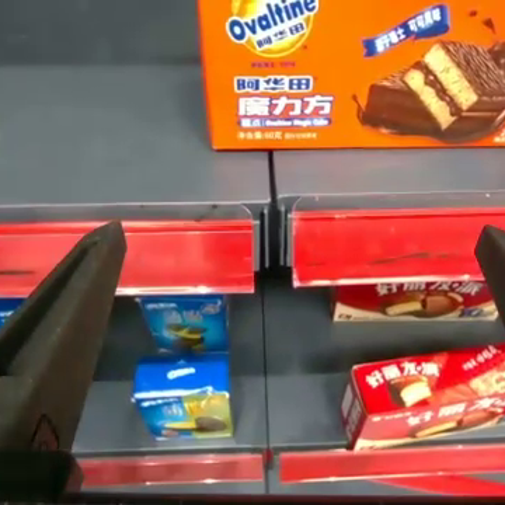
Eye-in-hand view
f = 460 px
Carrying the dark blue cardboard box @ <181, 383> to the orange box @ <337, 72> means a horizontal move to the right in the frame.
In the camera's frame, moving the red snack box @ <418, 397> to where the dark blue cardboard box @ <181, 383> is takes 9.5 inches left, 0.6 inches up and 0.2 inches back.
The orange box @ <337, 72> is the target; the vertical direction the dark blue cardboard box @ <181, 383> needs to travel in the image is up.
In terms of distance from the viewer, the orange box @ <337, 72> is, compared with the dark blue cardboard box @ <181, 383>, closer.
